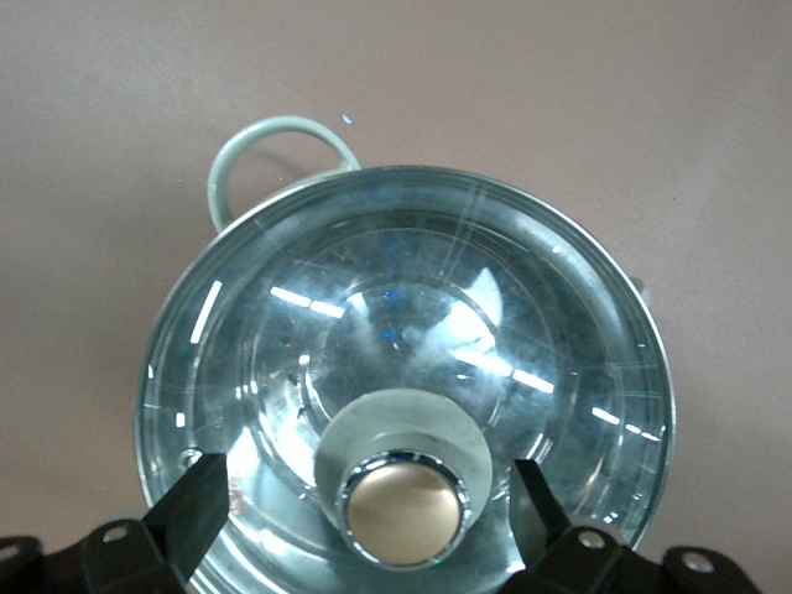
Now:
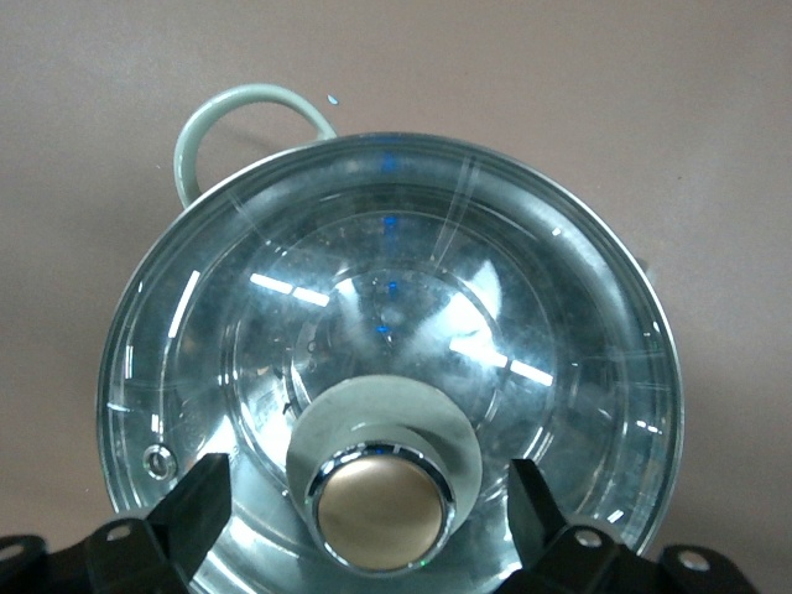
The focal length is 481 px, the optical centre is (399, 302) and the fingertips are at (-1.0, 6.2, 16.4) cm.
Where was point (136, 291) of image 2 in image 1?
[173, 307]
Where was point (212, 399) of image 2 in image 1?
[233, 403]
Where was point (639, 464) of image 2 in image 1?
[633, 470]
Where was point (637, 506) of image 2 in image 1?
[631, 509]
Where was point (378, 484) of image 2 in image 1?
[402, 487]
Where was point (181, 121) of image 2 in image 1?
[202, 139]
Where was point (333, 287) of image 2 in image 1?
[346, 300]
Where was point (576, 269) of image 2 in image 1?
[578, 291]
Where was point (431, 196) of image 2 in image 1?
[441, 217]
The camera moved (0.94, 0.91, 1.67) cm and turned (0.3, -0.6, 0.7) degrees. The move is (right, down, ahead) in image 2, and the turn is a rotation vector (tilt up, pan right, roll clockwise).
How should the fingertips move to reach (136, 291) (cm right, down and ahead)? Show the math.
Match in image 1: (173, 307)
Lens distortion: small
With the camera's turn undone = (173, 307) rotated by (-0.3, 0.6, -0.7) degrees = (179, 312)
Parallax in x = 179 - 136 = 43 px
Pixels from centre = 179 - 399 = -220 px
Depth = (focal length * move right - pixels from centre * move ahead) / parallax = (481 * 0.94 - (-220) * 1.67) / 43 = (452.14 - (-367.4)) / 43 = 819.54 / 43 = 19.1 cm
Right of the camera = (x - centre x) * depth / focal length = (136 - 399) * 19.1 / 481 = -10.4 cm
Down from the camera = (y - centre y) * depth / focal length = (291 - 302) * 19.1 / 481 = -0.4 cm
Offset = (right, down, depth) - fingertips = (-10.4, -0.4, 19.1) - (-1.0, 6.2, 16.4) = (-9.4, -6.6, 2.7) cm
Between the fingers? no
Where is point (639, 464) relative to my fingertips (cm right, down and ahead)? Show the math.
Match in image 1: (633, 470)
Lens distortion: small
With the camera's turn undone = (633, 470) rotated by (-0.3, 0.6, -0.7) degrees = (642, 471)
Parallax in y = 471 - 464 = 7 px, too small to triangulate
Depth: about 19.8 cm
Right of the camera: about 10.0 cm
Down from the camera: about 6.8 cm
Offset = (right, down, depth) - fingertips = (10.0, 6.8, 19.8) - (-1.0, 6.2, 16.4) = (11.0, 0.6, 3.4) cm
Between the fingers? no
